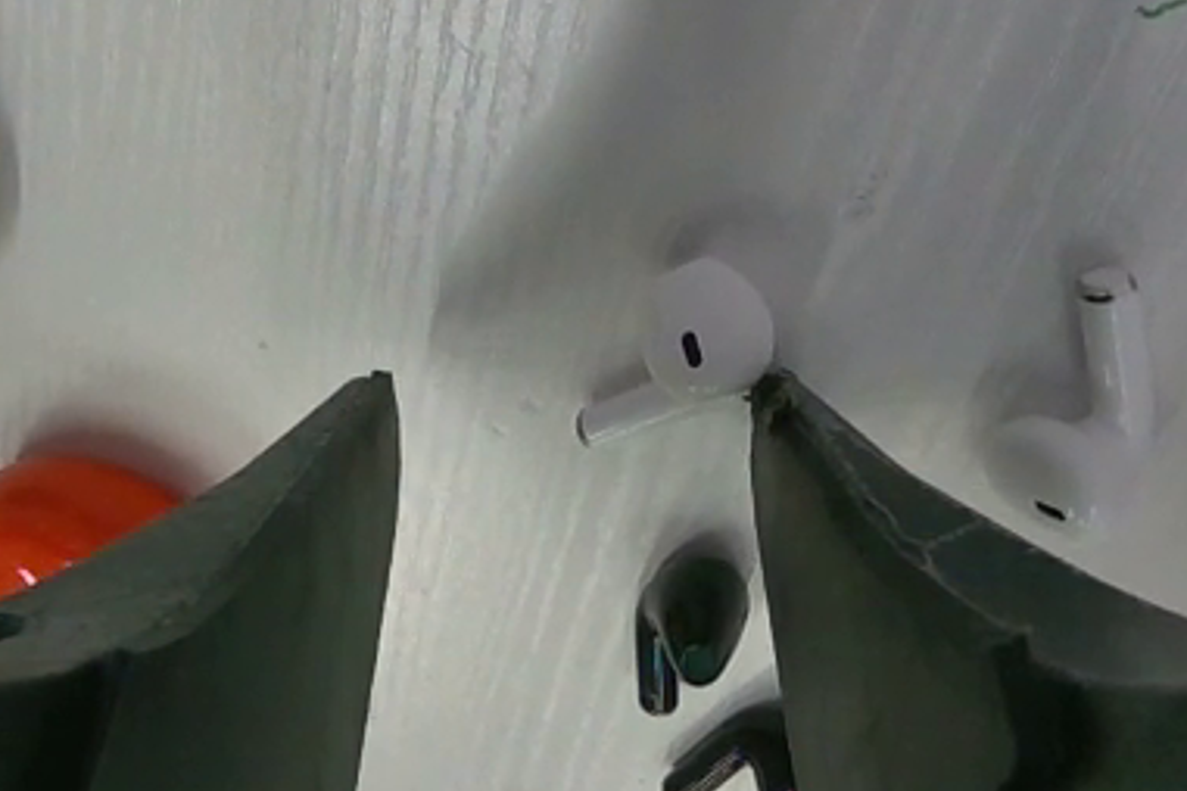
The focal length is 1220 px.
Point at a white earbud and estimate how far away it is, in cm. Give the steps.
Position in the image: (1057, 468)
Edge pixels: (1037, 512), (1142, 317)
Apparent span = √((1142 − 1037)² + (512 − 317)²) = 221 px
Actual span ≈ 2.5 cm
Distance = focal length × actual span ÷ apparent span = 1220 × 2.5 ÷ 221 = 13.8 cm
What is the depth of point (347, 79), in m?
0.143
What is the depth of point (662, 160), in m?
0.138
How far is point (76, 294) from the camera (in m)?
0.170
